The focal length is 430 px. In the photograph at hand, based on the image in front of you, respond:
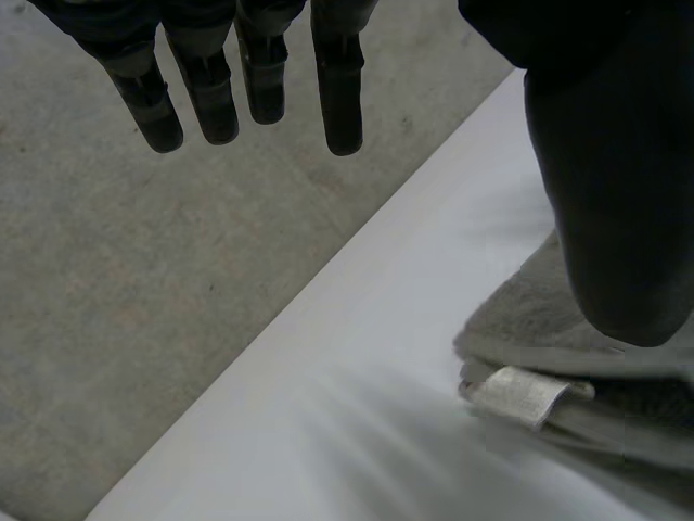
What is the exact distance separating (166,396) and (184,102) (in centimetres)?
40.4

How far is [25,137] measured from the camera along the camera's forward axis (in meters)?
0.499

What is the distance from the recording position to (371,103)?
0.697 meters

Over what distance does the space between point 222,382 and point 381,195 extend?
0.384 metres

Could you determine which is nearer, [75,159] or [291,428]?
[291,428]

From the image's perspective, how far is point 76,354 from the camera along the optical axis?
21.16 inches

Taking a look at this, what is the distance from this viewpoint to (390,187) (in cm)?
72.5

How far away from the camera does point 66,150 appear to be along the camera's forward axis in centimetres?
51.8

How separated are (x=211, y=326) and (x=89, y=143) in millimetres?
284

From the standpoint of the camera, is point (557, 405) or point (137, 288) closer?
point (557, 405)

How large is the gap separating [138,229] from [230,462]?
0.323 m

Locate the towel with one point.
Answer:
(511, 325)

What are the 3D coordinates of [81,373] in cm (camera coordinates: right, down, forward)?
(-34.1, 14.1, 54.1)

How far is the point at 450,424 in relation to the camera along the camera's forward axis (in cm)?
27.5

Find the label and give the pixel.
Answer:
(519,393)

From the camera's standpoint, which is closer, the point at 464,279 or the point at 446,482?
the point at 446,482

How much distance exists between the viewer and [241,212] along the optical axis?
616 millimetres

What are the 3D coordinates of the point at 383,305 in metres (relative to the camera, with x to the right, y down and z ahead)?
(0.038, 0.045, 0.460)

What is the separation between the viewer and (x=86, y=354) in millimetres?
542
